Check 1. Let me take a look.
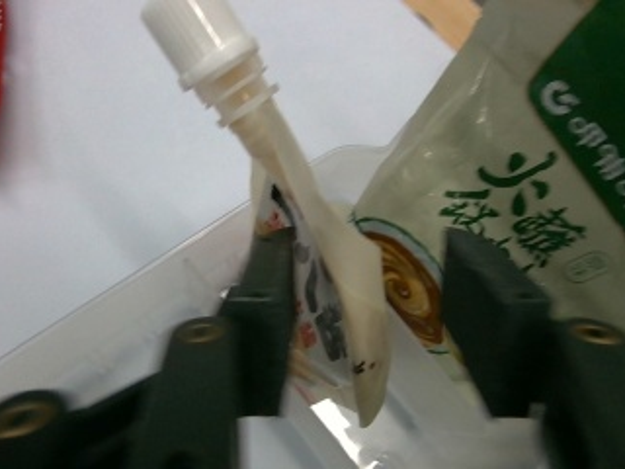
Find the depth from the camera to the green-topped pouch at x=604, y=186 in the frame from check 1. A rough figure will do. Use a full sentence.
The green-topped pouch at x=604, y=186 in the frame from check 1 has a depth from the camera of 130 millimetres.
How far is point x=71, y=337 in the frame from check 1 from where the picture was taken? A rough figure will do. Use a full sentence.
Measured from the camera, point x=71, y=337 in the frame from check 1 is 205 millimetres away.
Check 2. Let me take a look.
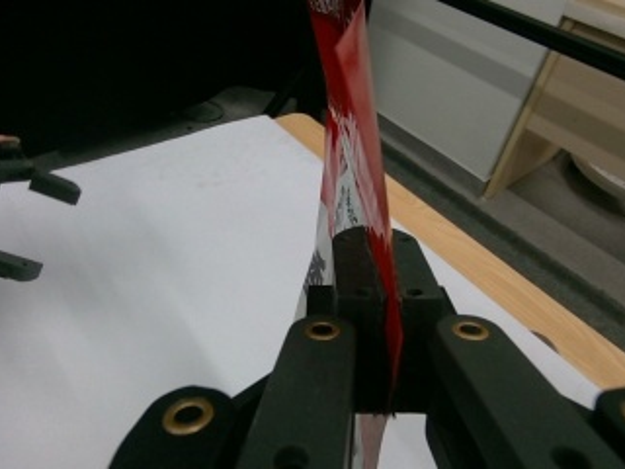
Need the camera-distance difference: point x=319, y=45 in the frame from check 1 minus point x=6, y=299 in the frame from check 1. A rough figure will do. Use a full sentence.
Along the viewing axis, point x=319, y=45 in the frame from check 1 lies beyond point x=6, y=299 in the frame from check 1 by 94 millimetres.
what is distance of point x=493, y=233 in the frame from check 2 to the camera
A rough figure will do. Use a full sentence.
The depth at point x=493, y=233 in the frame from check 2 is 1488 millimetres.
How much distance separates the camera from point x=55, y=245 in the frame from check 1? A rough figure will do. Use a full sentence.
From the lens, point x=55, y=245 in the frame from check 1 is about 221 millimetres away.
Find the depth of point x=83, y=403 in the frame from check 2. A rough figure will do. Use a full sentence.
In camera coordinates, point x=83, y=403 in the frame from check 2 has a depth of 361 millimetres.
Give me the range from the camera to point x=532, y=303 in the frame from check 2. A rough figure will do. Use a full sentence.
From the lens, point x=532, y=303 in the frame from check 2 is about 504 millimetres away.
